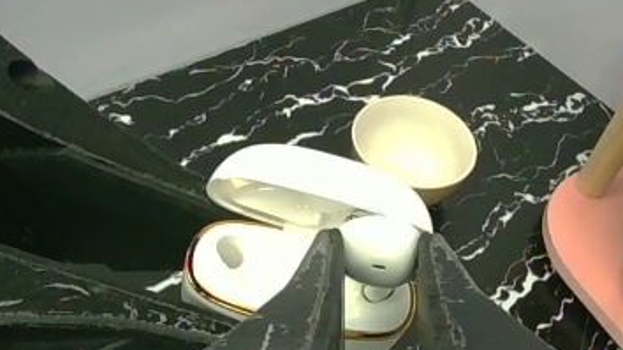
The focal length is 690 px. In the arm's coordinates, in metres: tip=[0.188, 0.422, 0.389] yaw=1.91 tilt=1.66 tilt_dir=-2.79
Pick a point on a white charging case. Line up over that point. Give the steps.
White charging case: pixel (296, 192)
Where the gripper would land: (382, 246)
Gap right in the picture ≈ -0.020 m
Gap up in the picture ≈ 0.012 m
Picture right, in the arm's axes = (cos(yaw), sin(yaw)) = (cos(1.91), sin(1.91)) = (-0.333, 0.943)
Picture up, in the arm's axes = (-sin(yaw), cos(yaw)) = (-0.943, -0.333)
Move = gap right × picture right + gap up × picture up = -0.020 × (-0.333, 0.943) + 0.012 × (-0.943, -0.333) = (-0.005, -0.023) m
New position = tip + move = (0.188, 0.422) + (-0.005, -0.023) = (0.183, 0.399) m
Distance to move = √((-0.005)² + (-0.023)²) = 0.024 m
Lined up before moving (within 0.02 m)? 0.024 ≥ 0.02, so no
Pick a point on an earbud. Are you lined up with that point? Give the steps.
Earbud: pixel (381, 245)
Where the gripper would land: (382, 246)
Gap right in the picture ≈ -0.002 m
Gap up in the picture ≈ -0.005 m
Picture right, in the arm's axes = (cos(yaw), sin(yaw)) = (cos(1.91), sin(1.91)) = (-0.333, 0.943)
Picture up, in the arm's axes = (-sin(yaw), cos(yaw)) = (-0.943, -0.333)
Move = gap right × picture right + gap up × picture up = -0.002 × (-0.333, 0.943) + (-0.005) × (-0.943, -0.333) = (0.005, 0.000) m
New position = tip + move = (0.188, 0.422) + (0.005, 0.000) = (0.193, 0.422) m
Distance to move = √(0.005² + 0.000²) = 0.005 m
Lined up (within 0.02 m)? 0.005 < 0.02, so yes
